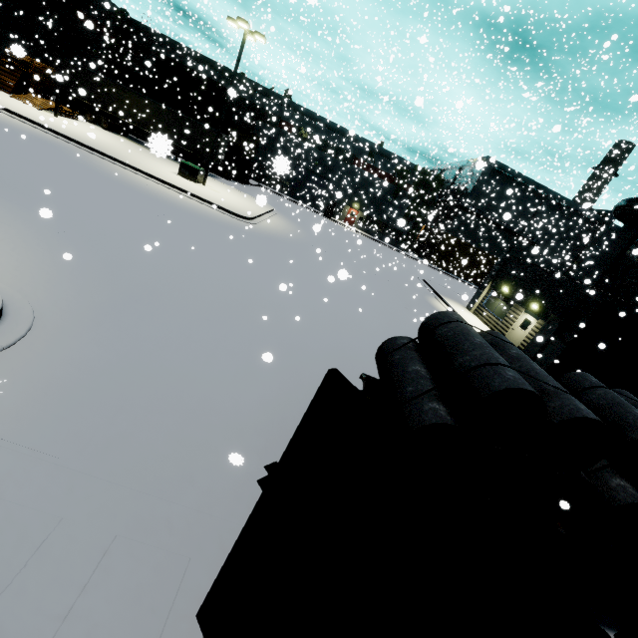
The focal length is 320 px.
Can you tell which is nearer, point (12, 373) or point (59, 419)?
point (59, 419)

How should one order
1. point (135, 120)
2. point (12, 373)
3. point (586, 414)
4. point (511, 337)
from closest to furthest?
1. point (586, 414)
2. point (12, 373)
3. point (511, 337)
4. point (135, 120)

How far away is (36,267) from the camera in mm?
6910

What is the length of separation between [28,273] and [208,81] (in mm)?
34156

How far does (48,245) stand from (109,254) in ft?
4.22

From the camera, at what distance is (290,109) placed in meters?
39.8

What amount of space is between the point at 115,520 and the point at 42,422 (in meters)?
1.70

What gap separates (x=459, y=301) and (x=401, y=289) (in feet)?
26.2

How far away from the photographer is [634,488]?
164 inches

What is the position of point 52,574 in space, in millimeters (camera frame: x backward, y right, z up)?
(-2965, -2478, -2377)

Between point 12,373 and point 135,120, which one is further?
point 135,120

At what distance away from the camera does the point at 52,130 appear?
18.3 meters

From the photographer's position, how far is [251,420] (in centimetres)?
571

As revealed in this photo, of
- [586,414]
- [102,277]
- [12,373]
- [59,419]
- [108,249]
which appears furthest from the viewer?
[108,249]

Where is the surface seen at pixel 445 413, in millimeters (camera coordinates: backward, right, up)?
(-3785, 1496, -1118)

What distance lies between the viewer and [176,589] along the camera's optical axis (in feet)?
10.6

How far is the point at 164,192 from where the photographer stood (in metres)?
17.6

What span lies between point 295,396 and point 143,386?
115 inches

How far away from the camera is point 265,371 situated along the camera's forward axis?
7.16 metres

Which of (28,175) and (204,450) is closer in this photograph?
(204,450)

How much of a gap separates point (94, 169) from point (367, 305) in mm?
14875

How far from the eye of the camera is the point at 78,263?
7754 mm

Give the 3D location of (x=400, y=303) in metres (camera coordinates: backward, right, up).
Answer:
(-18.58, 4.73, 0.90)
